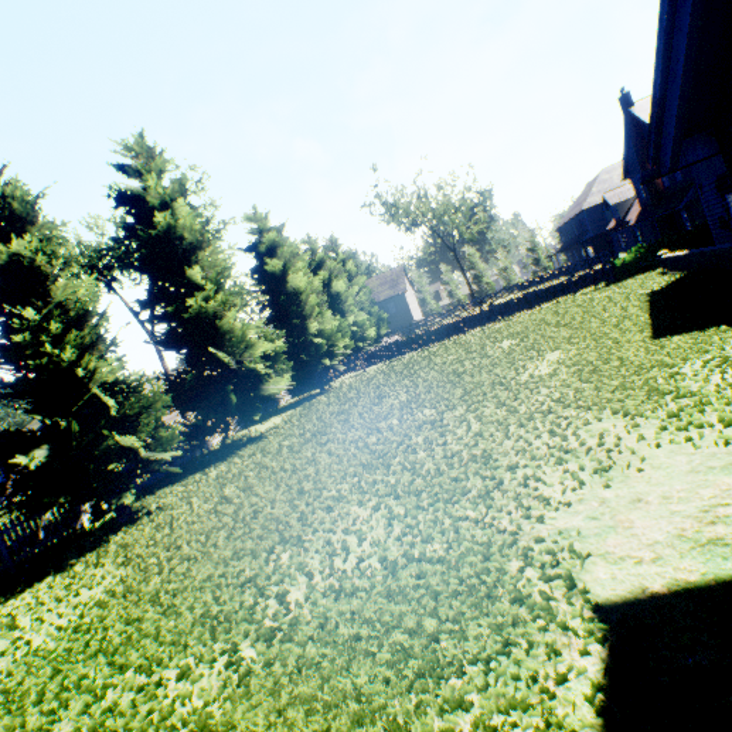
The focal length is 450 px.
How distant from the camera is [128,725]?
14.7 ft

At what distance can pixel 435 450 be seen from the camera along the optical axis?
873 cm

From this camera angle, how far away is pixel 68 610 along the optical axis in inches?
325

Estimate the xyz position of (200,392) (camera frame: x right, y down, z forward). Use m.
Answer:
(-6.72, 1.07, 18.85)

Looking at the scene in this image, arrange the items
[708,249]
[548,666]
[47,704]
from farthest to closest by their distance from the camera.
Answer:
1. [708,249]
2. [47,704]
3. [548,666]

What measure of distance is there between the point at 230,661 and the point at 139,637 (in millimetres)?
2047

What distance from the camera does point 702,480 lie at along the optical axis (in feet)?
15.1

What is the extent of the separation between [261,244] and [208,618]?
25.0 m

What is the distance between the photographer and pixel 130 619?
6.75 metres

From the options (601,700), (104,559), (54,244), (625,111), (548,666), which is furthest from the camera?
(625,111)

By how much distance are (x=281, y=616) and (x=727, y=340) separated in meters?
9.13

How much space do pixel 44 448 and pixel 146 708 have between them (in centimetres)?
947

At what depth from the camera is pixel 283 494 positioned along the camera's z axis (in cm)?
981

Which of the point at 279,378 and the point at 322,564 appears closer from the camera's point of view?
the point at 322,564

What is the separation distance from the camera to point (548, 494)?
220 inches

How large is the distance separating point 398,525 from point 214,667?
2.67 m

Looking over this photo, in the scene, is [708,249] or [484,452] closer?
[484,452]

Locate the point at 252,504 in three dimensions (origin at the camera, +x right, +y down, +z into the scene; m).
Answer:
(-2.41, 2.96, 9.94)

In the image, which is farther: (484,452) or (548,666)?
(484,452)

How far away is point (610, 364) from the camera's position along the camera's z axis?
32.4 feet

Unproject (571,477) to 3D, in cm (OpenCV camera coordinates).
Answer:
(259, 140, 565)

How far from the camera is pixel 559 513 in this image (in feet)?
16.7

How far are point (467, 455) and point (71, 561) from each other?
33.4 ft
